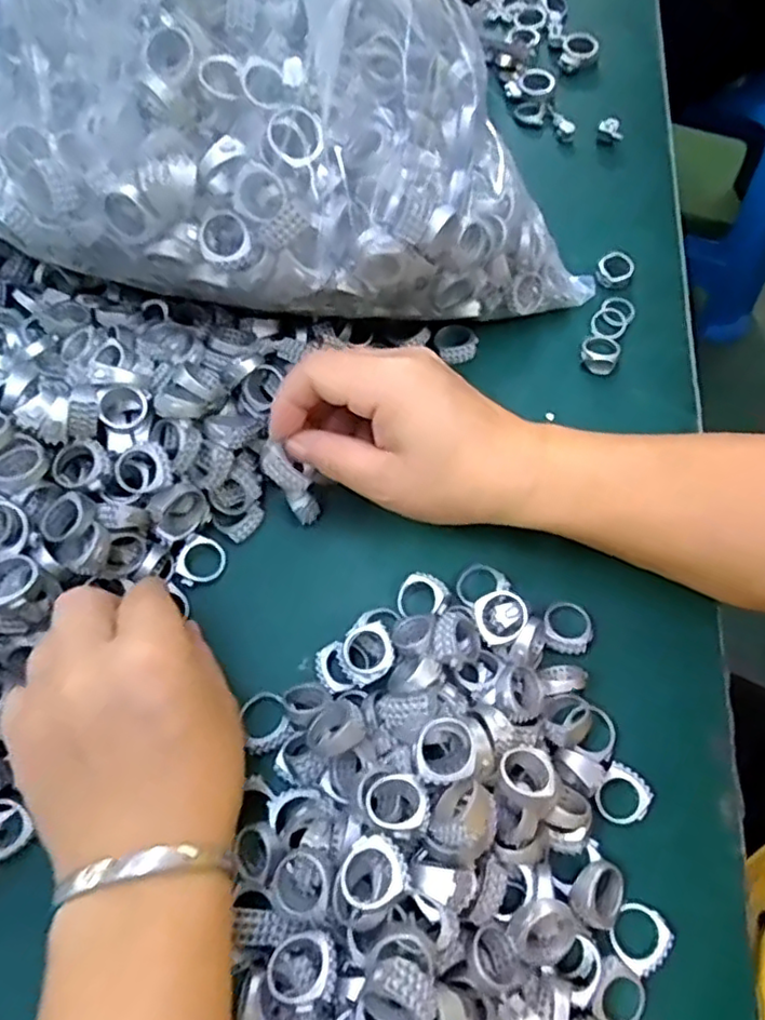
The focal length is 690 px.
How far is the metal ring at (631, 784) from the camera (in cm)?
29.6
